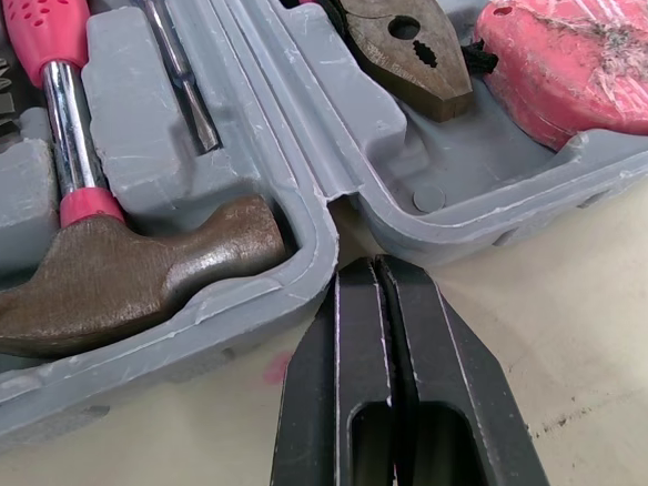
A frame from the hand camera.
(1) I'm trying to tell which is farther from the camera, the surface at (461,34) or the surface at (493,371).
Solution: The surface at (461,34) is farther.
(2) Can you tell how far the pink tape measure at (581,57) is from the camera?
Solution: It's 0.107 m away.
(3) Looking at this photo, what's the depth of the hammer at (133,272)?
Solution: 0.085 m.
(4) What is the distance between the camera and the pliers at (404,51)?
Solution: Estimated at 0.112 m.
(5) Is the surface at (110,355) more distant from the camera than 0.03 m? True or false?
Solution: True
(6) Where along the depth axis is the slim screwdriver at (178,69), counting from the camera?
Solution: Depth: 0.116 m.
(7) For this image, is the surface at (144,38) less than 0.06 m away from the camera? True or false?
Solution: False
